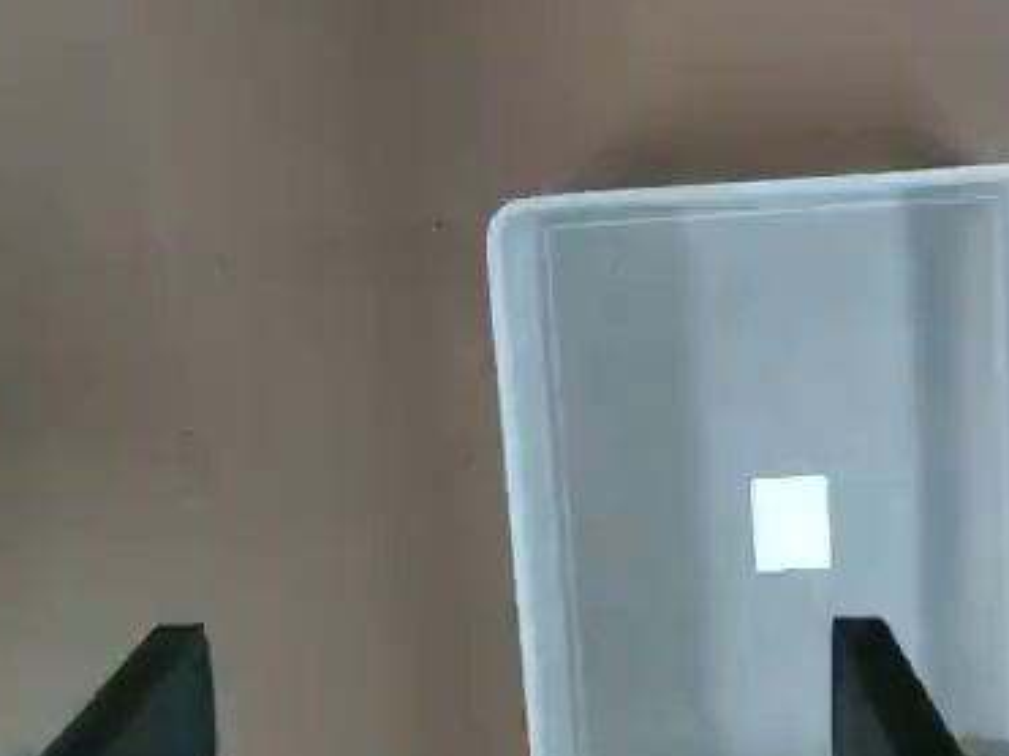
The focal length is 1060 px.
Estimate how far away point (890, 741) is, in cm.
10.9
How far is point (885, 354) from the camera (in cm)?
48.6
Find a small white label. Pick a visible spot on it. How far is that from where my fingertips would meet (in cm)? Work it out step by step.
Where the fingertips would meet: pixel (530, 626), depth ≈ 15.6 cm
Small white label: pixel (792, 518), depth ≈ 49.3 cm
Forward = object depth - fingertip depth = 49.3 - 15.6 = 33.7 cm
Right of the fingertips ≈ 10.4 cm
Down from the fingertips ≈ 6.8 cm
Total distance = √(forward² + right² + down²) = √(33.7² + 10.4² + 6.8²) = 35.9 cm
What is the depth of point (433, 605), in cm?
50.1
